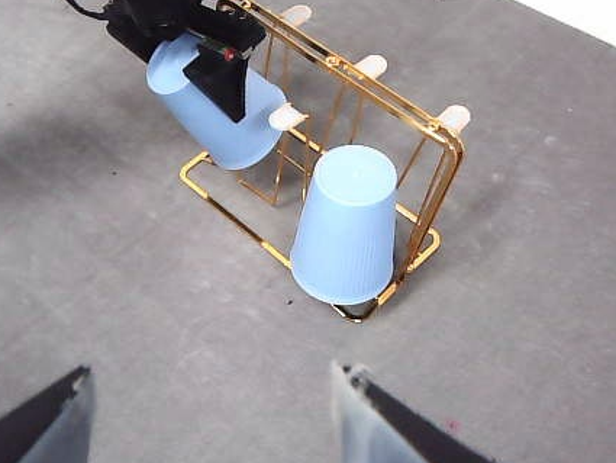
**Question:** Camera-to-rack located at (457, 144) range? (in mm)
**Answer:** 412 millimeters.

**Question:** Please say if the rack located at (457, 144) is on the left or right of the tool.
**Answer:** Right.

